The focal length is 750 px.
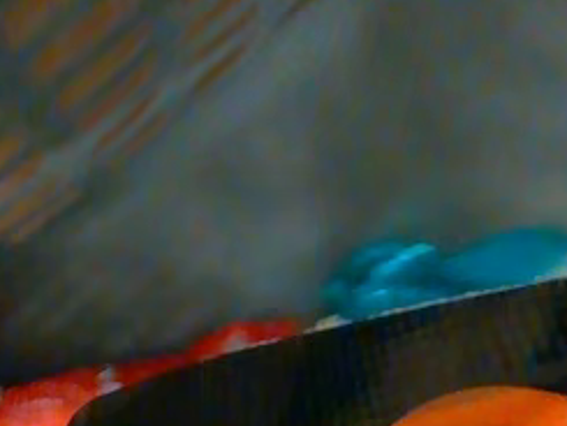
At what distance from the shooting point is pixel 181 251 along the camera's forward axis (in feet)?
0.85

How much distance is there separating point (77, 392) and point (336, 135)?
0.409 feet

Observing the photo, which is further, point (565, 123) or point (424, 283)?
point (565, 123)

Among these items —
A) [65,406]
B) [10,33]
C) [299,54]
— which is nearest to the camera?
[10,33]

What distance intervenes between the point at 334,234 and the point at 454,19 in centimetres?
8.8

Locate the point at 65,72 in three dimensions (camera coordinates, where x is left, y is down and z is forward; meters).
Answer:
(0.045, -0.029, 0.156)

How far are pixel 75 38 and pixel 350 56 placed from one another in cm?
14.2

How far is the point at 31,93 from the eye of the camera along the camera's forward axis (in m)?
0.15

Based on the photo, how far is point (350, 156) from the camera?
27.0 centimetres

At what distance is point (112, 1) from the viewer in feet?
0.47

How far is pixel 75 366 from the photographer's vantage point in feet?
0.83

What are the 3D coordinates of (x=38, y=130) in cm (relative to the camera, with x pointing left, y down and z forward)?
(5.6, -1.8, 17.0)

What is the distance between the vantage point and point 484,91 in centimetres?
27.8

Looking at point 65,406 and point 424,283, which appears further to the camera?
point 424,283

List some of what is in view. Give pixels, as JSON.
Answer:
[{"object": "black packet", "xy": [288, 420]}]

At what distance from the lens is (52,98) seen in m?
0.16

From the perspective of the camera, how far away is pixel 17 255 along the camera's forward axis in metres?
0.25

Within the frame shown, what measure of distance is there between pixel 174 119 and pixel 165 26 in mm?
74
